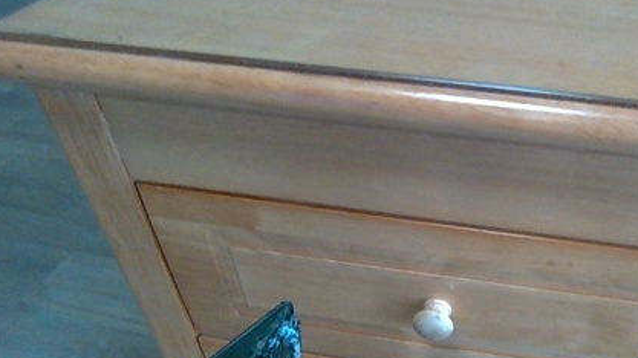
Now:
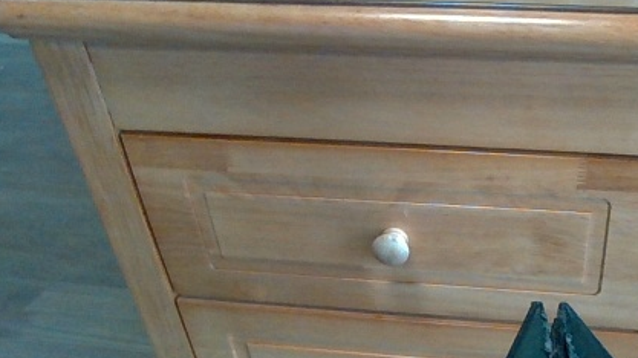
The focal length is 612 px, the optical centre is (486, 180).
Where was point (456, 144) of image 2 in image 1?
[516, 229]
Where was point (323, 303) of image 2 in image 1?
[354, 357]
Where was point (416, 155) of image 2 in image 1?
[469, 235]
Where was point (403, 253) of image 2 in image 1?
[447, 330]
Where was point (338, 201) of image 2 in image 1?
[377, 269]
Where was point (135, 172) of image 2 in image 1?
[153, 221]
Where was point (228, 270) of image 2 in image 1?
[254, 318]
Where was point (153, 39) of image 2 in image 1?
[173, 99]
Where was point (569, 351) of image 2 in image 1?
on the gripper
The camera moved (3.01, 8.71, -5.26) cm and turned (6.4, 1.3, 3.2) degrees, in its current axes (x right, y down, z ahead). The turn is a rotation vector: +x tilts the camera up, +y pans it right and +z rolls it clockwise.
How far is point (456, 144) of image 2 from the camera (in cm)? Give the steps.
Same point in image 1: (516, 229)
Lens distortion: small
With the camera's turn undone = (516, 229) rotated by (-6.4, -1.3, -3.2) degrees = (507, 297)
Disparity in y = 297 - 144 = 153 px
Pixels from centre = 297 - 180 = 117 px
Depth = (focal length * move down - pixels from centre * move ahead) / disparity = (612 * 8.71 - 117 * (-5.26)) / 153 = (5330.52 - (-615.42)) / 153 = 5945.94 / 153 = 38.9 cm
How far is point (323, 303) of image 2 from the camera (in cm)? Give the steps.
Same point in image 1: (354, 357)
Lens distortion: small
With the camera's turn undone = (354, 357) rotated by (-6.4, -1.3, -3.2) degrees = (346, 443)
Disparity in y = 443 - 303 = 140 px
Pixels from centre = 443 - 180 = 263 px
Depth = (focal length * move down - pixels from centre * move ahead) / disparity = (612 * 8.71 - 263 * (-5.26)) / 140 = (5330.52 - (-1383.38)) / 140 = 6713.9 / 140 = 48.0 cm
